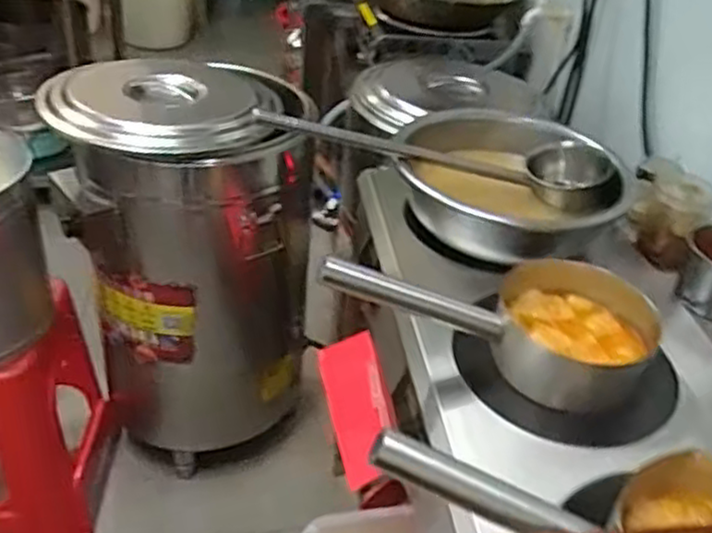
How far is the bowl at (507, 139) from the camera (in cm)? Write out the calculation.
Edge pixels: (391, 162), (630, 206)
True span: about 39.8 cm
Span in pixels = sqrt((630 - 391)^2 + (206 - 162)^2) = 243 px
Focal length: about 730 px
Depth = focal length * true span / span in pixels = 730 * 39.8 / 243 = 119.6 cm
